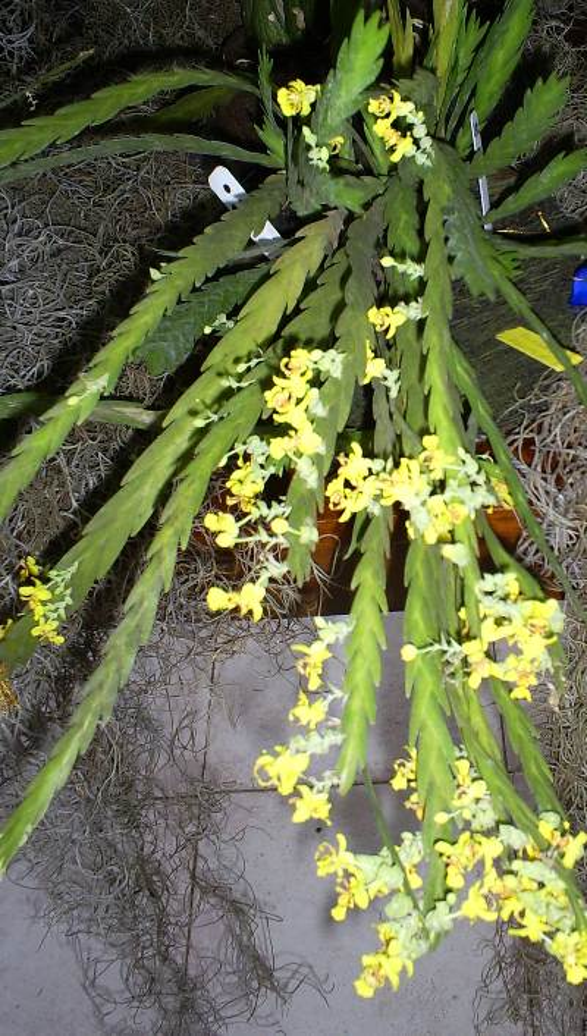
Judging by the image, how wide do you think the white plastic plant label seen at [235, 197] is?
about 18 millimeters
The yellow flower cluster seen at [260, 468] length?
about 165 millimeters
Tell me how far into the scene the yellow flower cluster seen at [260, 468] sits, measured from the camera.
about 948 millimeters
